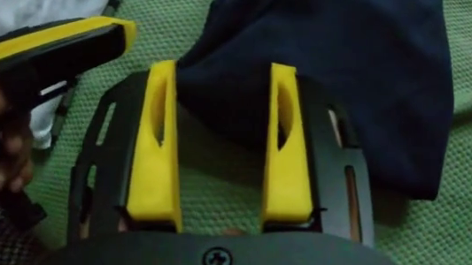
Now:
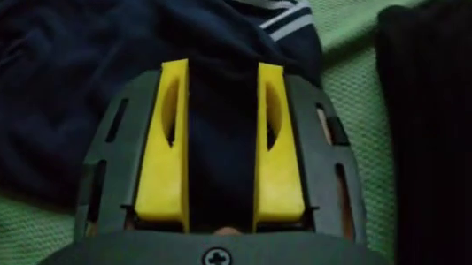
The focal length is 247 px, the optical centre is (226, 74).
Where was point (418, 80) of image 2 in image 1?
out of view
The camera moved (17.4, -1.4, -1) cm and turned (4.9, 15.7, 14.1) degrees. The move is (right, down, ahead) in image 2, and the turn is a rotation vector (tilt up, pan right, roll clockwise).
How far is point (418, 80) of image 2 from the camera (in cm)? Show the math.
Same point in image 1: out of view, so can't triangulate
Estimated depth: about 16.6 cm
